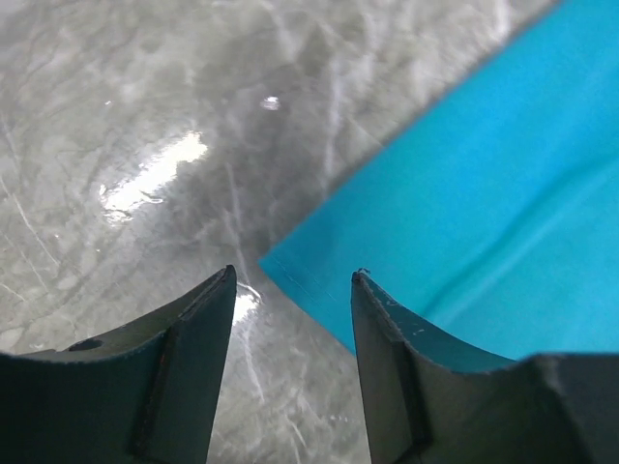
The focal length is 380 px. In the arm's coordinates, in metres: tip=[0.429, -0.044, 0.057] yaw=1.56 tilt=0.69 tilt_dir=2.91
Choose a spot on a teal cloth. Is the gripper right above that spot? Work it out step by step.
Teal cloth: pixel (482, 217)
Going straight down, the gripper lands at: (281, 251)
Gap right in the image ≈ 0.110 m
Gap up in the image ≈ 0.015 m
Image right, in the arm's axes = (cos(yaw), sin(yaw)) = (cos(1.56), sin(1.56)) = (0.011, 1.000)
Image up, in the arm's axes = (-sin(yaw), cos(yaw)) = (-1.000, 0.011)
Move = gap right × image right + gap up × image up = 0.110 × (0.011, 1.000) + 0.015 × (-1.000, 0.011) = (-0.014, 0.110) m
Goal = tip + move = (0.429, -0.044) + (-0.014, 0.110) = (0.415, 0.066) m
Length of the move = √((-0.014)² + 0.110²) = 0.111 m
Lined up (within 0.02 m)? 0.111 ≥ 0.02, so no
